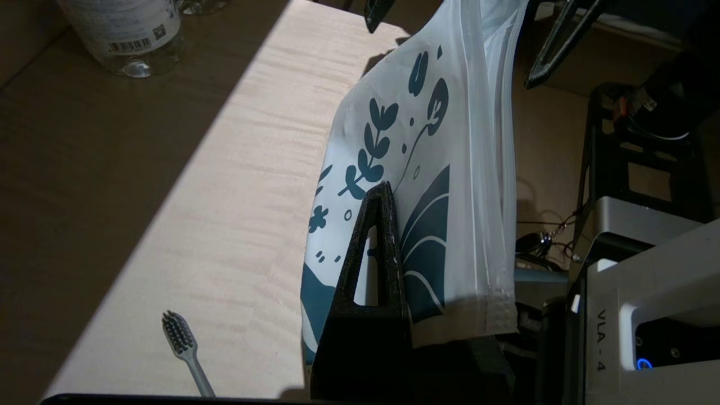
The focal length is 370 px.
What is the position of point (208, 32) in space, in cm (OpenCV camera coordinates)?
(-13.1, -14.9, 30.8)

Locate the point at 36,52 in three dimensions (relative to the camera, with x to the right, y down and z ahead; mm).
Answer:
(-245, -117, 271)

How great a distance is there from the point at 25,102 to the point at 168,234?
0.498 feet

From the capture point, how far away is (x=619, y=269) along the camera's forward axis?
37.3cm

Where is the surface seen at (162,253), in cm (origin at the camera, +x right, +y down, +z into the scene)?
(-12.1, 2.7, 21.9)

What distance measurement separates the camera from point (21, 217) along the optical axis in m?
0.218

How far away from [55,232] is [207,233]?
88 mm

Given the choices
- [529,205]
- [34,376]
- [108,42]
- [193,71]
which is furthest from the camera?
[529,205]

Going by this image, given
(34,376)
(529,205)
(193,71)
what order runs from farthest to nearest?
1. (529,205)
2. (193,71)
3. (34,376)

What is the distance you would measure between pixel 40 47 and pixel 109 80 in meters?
0.058

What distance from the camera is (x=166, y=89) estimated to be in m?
0.276

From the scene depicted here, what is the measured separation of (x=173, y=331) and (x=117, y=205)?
0.307 feet

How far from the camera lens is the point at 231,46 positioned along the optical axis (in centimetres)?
30.4

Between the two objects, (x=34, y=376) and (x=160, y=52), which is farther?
(x=160, y=52)

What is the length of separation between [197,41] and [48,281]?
0.209 m

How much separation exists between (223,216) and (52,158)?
4.80 inches

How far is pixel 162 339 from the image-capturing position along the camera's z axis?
19.7 cm

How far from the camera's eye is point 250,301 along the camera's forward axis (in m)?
0.212

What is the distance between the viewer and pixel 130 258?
0.215 meters

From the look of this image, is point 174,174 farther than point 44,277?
Yes

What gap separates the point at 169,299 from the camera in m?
0.207

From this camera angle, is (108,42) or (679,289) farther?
(679,289)

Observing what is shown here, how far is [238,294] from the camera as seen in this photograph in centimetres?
21.4
